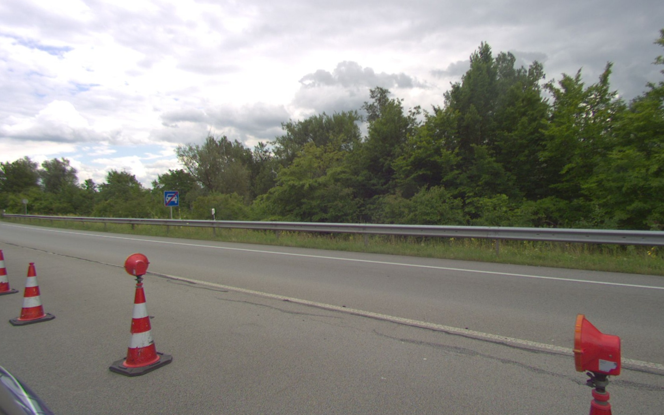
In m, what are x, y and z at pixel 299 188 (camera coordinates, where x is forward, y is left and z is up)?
(19.26, 1.57, 0.91)

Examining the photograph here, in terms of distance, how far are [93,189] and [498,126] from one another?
7400cm

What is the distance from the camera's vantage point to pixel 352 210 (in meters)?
19.4

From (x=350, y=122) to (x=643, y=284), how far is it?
19197 millimetres

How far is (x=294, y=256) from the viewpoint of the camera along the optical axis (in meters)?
11.3

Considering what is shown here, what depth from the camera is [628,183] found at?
11.8 m

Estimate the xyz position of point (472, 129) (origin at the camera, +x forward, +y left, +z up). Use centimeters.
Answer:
(1722, -622, 334)

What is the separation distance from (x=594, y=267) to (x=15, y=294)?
1102cm

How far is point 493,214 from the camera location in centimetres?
1386

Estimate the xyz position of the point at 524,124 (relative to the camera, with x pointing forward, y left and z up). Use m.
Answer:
(15.33, -7.60, 3.20)

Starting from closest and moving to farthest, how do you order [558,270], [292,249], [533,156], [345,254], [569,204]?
[558,270] < [345,254] < [292,249] < [569,204] < [533,156]

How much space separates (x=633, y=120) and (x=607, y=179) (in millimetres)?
2118

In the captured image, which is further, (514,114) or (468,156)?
(468,156)

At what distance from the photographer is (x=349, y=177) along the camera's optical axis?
771 inches

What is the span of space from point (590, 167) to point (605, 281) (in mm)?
10369

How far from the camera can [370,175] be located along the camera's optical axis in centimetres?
2130

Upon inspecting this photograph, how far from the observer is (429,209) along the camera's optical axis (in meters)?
14.3

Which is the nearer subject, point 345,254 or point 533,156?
point 345,254

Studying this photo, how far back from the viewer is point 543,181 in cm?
1668

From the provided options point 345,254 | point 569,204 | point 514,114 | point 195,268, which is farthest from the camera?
point 514,114

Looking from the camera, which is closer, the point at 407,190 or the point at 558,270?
the point at 558,270

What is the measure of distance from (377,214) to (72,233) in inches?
736

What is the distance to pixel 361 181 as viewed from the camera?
1976cm
